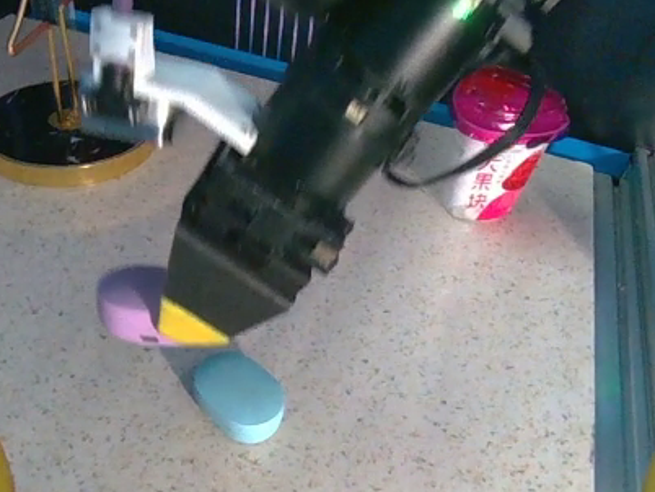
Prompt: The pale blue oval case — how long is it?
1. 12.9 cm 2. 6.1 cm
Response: 2

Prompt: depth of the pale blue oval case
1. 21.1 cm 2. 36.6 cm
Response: 2

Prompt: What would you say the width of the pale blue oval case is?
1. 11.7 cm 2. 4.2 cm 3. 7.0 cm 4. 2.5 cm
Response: 2

